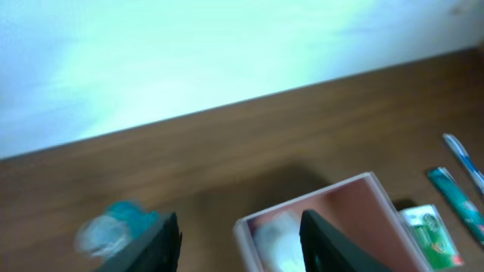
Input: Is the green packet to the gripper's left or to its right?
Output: right
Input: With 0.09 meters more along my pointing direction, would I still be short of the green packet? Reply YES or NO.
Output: YES
